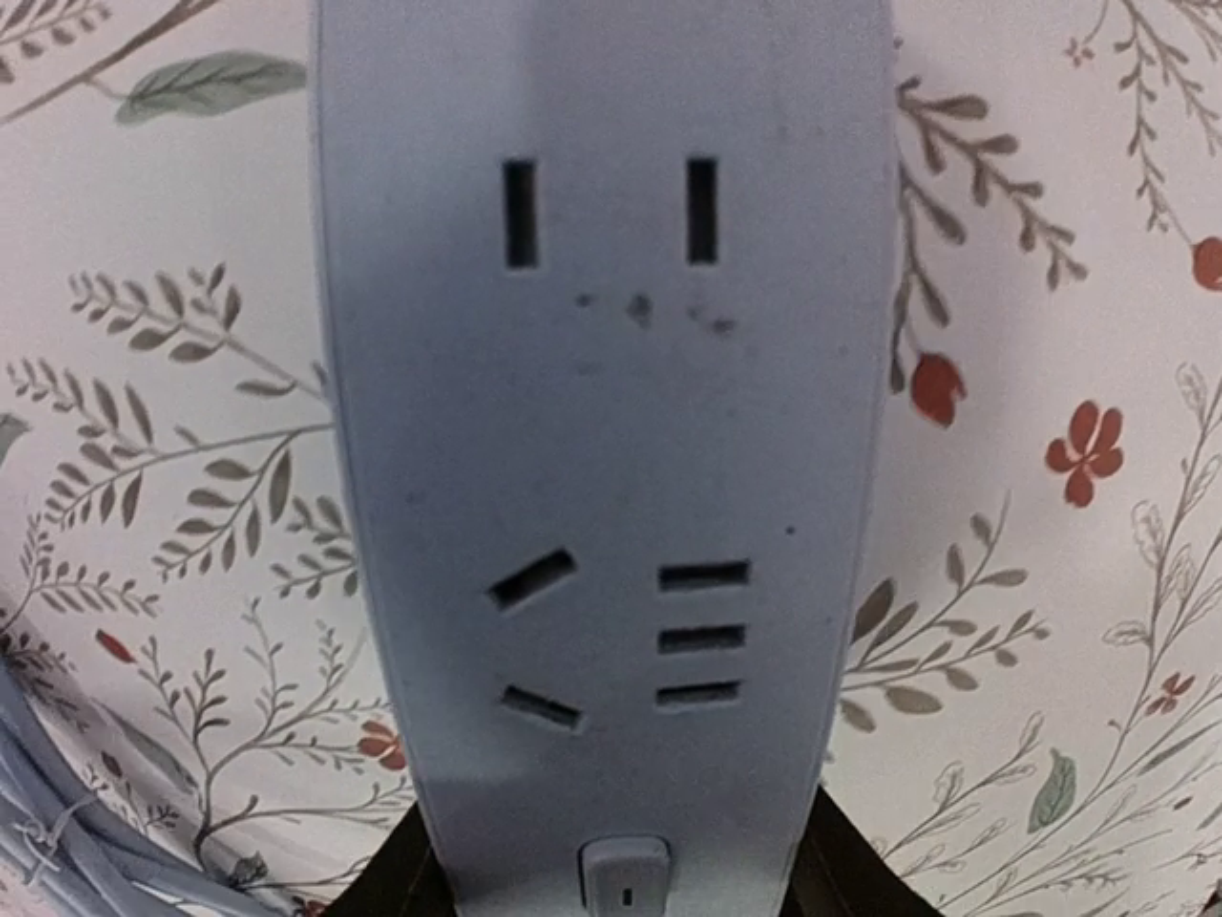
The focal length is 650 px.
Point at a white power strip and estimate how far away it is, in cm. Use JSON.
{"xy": [608, 218], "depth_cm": 4.1}
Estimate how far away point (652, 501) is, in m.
0.05
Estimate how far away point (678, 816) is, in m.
0.06
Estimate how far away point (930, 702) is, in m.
0.10
